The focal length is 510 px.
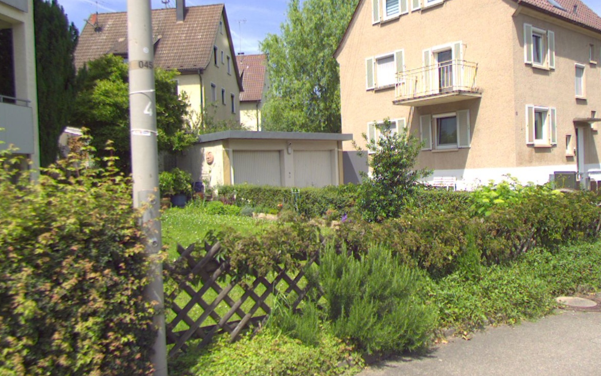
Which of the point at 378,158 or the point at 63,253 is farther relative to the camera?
the point at 378,158

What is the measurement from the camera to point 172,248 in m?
8.38

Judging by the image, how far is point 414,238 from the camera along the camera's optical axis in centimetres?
482

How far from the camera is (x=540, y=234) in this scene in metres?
6.68

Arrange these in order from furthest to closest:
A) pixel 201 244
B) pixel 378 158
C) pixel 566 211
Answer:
pixel 378 158 → pixel 201 244 → pixel 566 211

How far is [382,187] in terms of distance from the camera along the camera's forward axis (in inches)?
433

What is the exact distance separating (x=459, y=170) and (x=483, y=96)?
2.74 metres

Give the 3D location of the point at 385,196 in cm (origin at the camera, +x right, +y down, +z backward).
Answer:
(186, 18, -1106)

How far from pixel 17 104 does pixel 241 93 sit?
3976cm

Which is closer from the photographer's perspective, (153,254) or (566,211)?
(566,211)

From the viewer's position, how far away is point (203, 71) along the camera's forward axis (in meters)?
32.9

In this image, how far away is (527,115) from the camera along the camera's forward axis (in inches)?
683

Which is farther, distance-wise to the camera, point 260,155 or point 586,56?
point 586,56

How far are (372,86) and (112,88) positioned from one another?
36.1 ft

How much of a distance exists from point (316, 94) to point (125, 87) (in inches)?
819

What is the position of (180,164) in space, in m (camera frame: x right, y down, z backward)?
(-4.49, -0.83, -19.21)

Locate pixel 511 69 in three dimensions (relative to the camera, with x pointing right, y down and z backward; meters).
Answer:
(7.16, -3.86, -16.93)

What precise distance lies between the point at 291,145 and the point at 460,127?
6.35 meters

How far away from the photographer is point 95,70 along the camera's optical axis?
16717mm

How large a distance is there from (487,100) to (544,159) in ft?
9.88

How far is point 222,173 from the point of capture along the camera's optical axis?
1729 centimetres

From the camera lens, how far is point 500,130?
57.0ft

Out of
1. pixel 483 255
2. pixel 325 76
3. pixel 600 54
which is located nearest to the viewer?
pixel 483 255
